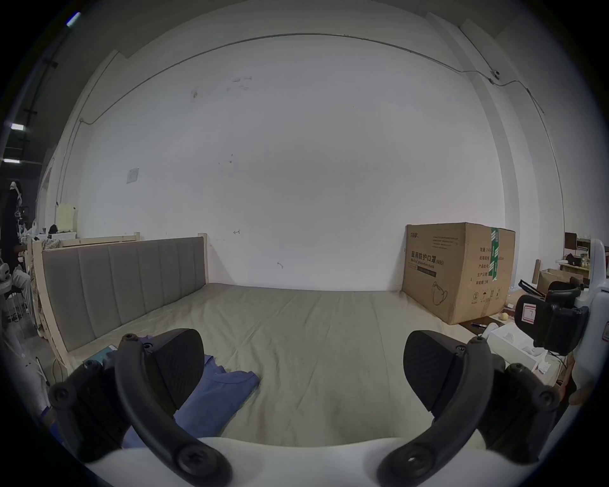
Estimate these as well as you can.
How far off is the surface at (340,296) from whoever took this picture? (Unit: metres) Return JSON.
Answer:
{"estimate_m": 1.115}
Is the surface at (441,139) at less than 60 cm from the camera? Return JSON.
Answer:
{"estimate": false}
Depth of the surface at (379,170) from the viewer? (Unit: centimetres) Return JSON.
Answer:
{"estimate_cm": 118.8}
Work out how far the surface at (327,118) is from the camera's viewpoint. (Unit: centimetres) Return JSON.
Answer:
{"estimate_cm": 117.5}
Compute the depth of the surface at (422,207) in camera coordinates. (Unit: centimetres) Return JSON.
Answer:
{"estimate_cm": 118.3}
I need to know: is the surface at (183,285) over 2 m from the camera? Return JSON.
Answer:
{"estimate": false}
